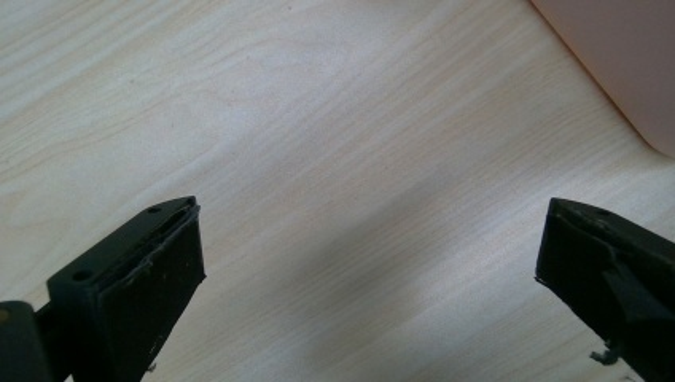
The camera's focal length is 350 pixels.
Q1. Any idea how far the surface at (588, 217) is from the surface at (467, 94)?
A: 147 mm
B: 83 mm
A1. B

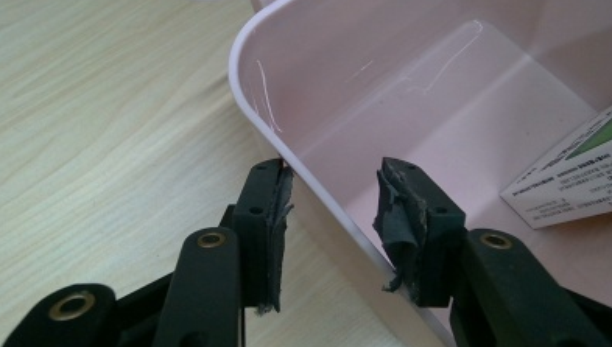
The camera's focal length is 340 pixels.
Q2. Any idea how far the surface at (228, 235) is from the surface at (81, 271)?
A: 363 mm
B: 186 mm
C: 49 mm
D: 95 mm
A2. B

